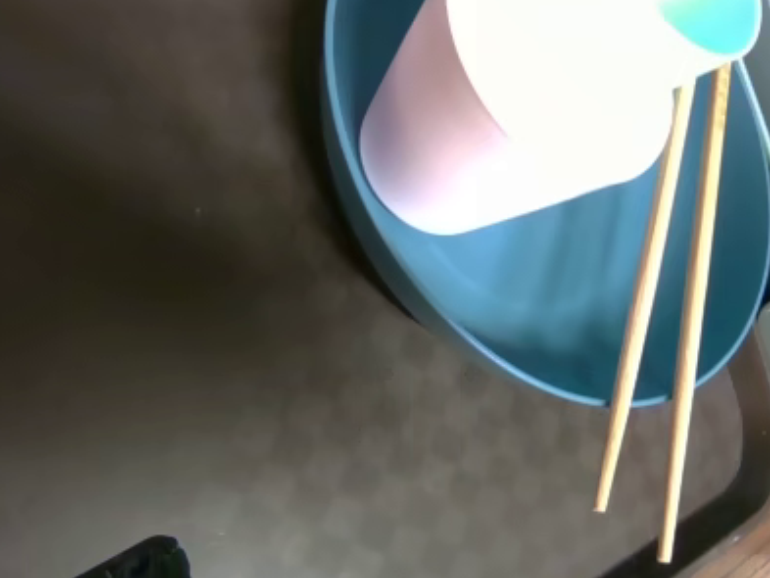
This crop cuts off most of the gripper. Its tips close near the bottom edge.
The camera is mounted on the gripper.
| sideways move to the blue plate at (518, 287) (cm) | right by 1.5 |
| fingers to the blue plate at (518, 287) forward along the tool axis (cm) | 16.6 |
